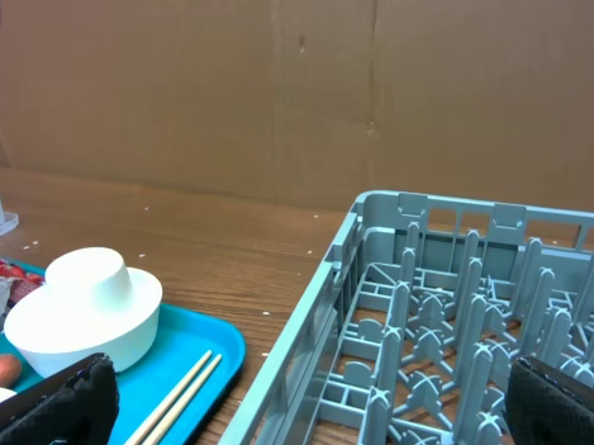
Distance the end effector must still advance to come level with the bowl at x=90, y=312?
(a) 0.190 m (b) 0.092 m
(a)
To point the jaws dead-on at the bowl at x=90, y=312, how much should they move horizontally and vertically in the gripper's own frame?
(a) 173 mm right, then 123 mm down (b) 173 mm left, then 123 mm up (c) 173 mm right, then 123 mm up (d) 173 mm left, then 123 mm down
(d)
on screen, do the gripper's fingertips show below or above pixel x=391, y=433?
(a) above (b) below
(a)
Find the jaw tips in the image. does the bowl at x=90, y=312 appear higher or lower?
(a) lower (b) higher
(b)
